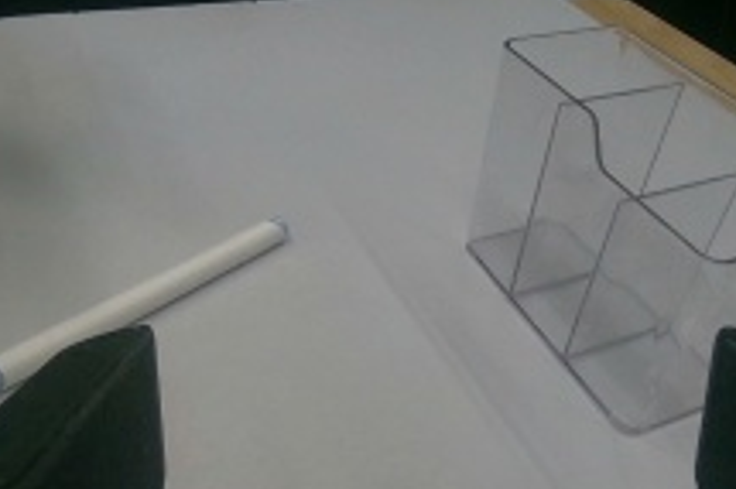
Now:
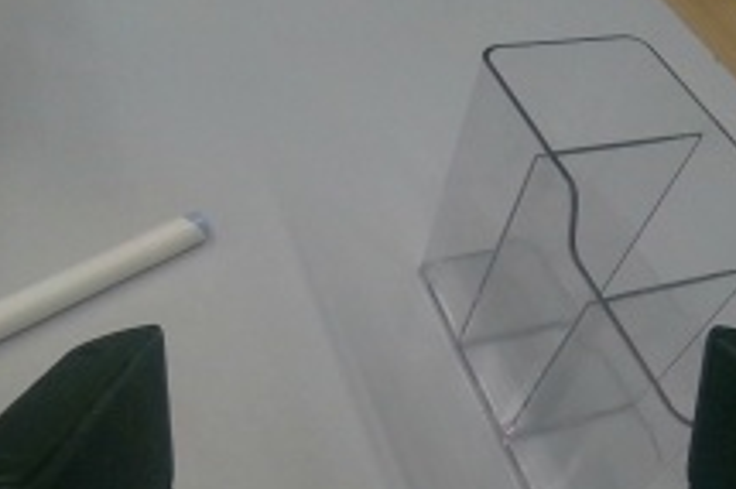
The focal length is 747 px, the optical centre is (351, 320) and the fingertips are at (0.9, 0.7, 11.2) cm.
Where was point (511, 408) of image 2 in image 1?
[563, 337]
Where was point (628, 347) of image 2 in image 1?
[667, 228]
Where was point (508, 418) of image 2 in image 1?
[563, 345]
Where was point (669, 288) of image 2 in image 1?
[685, 188]
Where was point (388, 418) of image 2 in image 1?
[462, 357]
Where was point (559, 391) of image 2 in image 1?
[599, 321]
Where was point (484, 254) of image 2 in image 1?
[517, 232]
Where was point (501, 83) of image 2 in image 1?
[523, 60]
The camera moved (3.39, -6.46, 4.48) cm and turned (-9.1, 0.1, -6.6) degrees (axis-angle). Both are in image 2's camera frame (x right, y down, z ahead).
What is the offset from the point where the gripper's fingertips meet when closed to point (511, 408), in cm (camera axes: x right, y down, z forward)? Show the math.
Match in image 1: (563, 337)
Lens distortion: small
Without the rotation = (563, 337) rotated by (9.1, -0.1, 6.6) degrees = (566, 242)
Parallax in y = 242 - 408 = -166 px
Pixels from centre = 242 - 320 = -78 px
Depth = (focal length × move down - pixels from centre × move ahead) / parallax = (747 × (-6.46) - (-78) × 4.48) / (-166) = (-4825.62 - (-349.44)) / (-166) = -4476.18 / (-166) = 27.0 cm
Right of the camera = (x - centre x) × depth / focal length = (511 - 351) × 27.0 / 747 = 5.8 cm
Down from the camera = (y - centre y) × depth / focal length = (408 - 320) × 27.0 / 747 = 3.2 cm
Offset = (right, down, depth) - fingertips = (5.8, 3.2, 27.0) - (0.9, 0.7, 11.2) = (4.9, 2.5, 15.8) cm
Between the fingers? no
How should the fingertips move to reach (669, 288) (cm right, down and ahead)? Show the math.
Match in image 1: (685, 188)
Lens distortion: small
Without the rotation = (685, 188) rotated by (9.1, -0.1, 6.6) degrees = (716, 103)
Parallax in y = 103 - 288 = -185 px
Pixels from centre = 103 - 320 = -217 px
Depth = (focal length × move down - pixels from centre × move ahead) / parallax = (747 × (-6.46) - (-217) × 4.48) / (-185) = (-4825.62 - (-972.16)) / (-185) = -3853.46 / (-185) = 20.8 cm
Right of the camera = (x - centre x) × depth / focal length = (669 - 351) × 20.8 / 747 = 8.9 cm
Down from the camera = (y - centre y) × depth / focal length = (288 - 320) × 20.8 / 747 = -0.9 cm
Offset = (right, down, depth) - fingertips = (8.9, -0.9, 20.8) - (0.9, 0.7, 11.2) = (8.0, -1.6, 9.6) cm
Between the fingers? no
